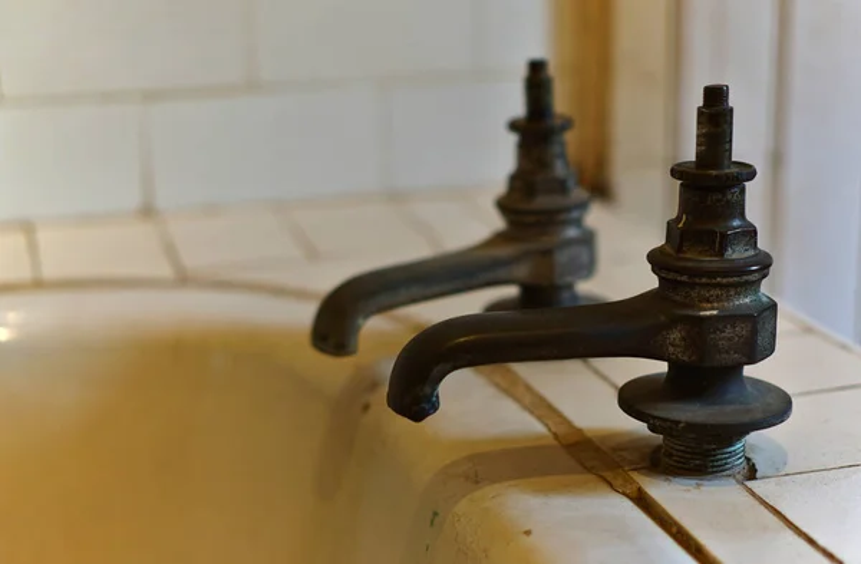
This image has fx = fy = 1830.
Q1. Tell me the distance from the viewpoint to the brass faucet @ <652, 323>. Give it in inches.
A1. roughly 18.4 in

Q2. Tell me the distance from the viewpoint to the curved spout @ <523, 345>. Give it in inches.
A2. roughly 18.5 in

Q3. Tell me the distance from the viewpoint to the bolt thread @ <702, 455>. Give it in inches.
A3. roughly 18.6 in

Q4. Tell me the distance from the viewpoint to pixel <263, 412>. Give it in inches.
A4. roughly 24.3 in

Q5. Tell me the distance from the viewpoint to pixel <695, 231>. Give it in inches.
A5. roughly 18.3 in

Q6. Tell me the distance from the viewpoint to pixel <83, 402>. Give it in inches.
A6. roughly 25.1 in

